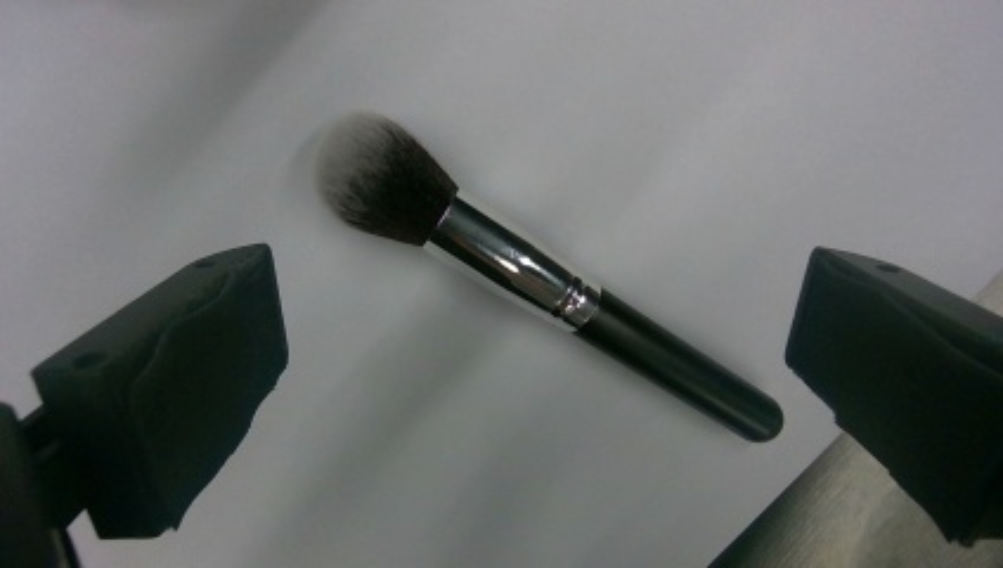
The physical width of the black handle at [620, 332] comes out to 1.5 centimeters.
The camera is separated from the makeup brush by 12.9 centimeters.
